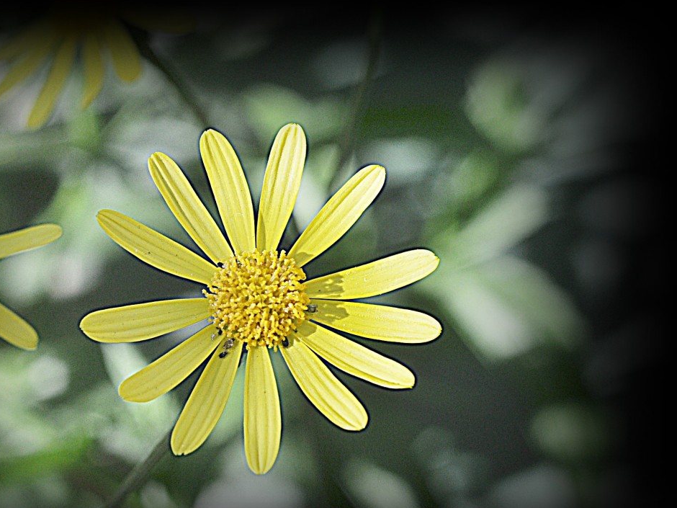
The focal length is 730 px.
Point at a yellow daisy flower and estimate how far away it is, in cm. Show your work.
Pixel: (261, 300)
Endpoints: (99, 213), (413, 378)
Apparent size = √((413 - 99)² + (378 - 213)²) = 355 px
Physical size ≈ 4.5 cm
Distance = focal length × physical size / apparent size = 730 × 4.5 / 355 = 9.3 cm
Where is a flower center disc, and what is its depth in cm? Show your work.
Pixel: (258, 297)
Endpoints: (209, 308), (304, 287)
Apparent size = √((304 - 209)² + (308 - 287)²) = 97 px
Physical size ≈ 1.2 cm
Distance = focal length × physical size / apparent size = 730 × 1.2 / 97 = 9.0 cm
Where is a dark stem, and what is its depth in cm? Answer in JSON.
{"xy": [117, 499], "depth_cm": 9.3}
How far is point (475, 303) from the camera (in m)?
0.105
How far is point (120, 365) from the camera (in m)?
0.098
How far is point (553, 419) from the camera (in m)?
0.099
